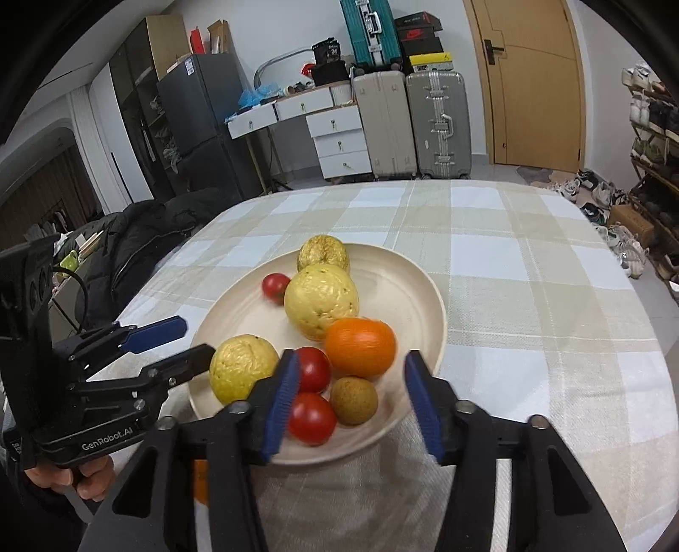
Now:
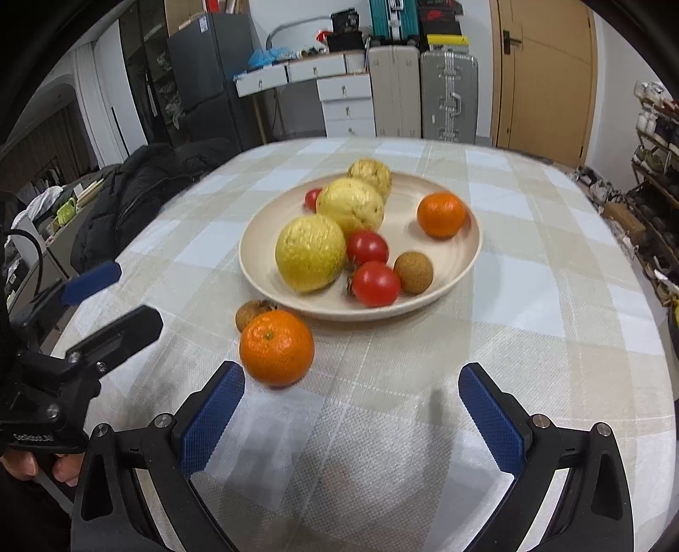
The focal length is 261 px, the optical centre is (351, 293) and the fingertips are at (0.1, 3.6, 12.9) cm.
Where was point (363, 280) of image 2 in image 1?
[294, 416]
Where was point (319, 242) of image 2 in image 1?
[241, 377]
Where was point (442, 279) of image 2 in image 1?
[394, 400]
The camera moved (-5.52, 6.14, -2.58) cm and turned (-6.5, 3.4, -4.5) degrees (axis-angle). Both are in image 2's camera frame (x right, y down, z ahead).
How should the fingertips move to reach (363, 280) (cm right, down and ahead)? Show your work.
Match in image 1: (294, 416)
Lens distortion: too large to triangulate
Estimated depth ≈ 16.5 cm
Right of the camera = (x − centre x) × depth ÷ focal length = (363 − 351) × 16.5 ÷ 261 = 0.8 cm
Down from the camera = (y − centre y) × depth ÷ focal length = (280 − 293) × 16.5 ÷ 261 = -0.8 cm
Offset = (right, down, depth) − fingertips = (0.8, -0.8, 16.5) − (0.1, 3.6, 12.9) = (0.7, -4.4, 3.6) cm
If I closed now, would that point be between the fingertips? no
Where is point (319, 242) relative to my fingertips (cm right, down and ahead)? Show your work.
Match in image 1: (241, 377)
Lens distortion: too large to triangulate
Estimated depth ≈ 16.7 cm
Right of the camera = (x − centre x) × depth ÷ focal length = (319 − 351) × 16.7 ÷ 261 = -2.0 cm
Down from the camera = (y − centre y) × depth ÷ focal length = (242 − 293) × 16.7 ÷ 261 = -3.3 cm
Offset = (right, down, depth) − fingertips = (-2.0, -3.3, 16.7) − (0.1, 3.6, 12.9) = (-2.1, -6.9, 3.8) cm
If I closed now, would that point be between the fingertips? no
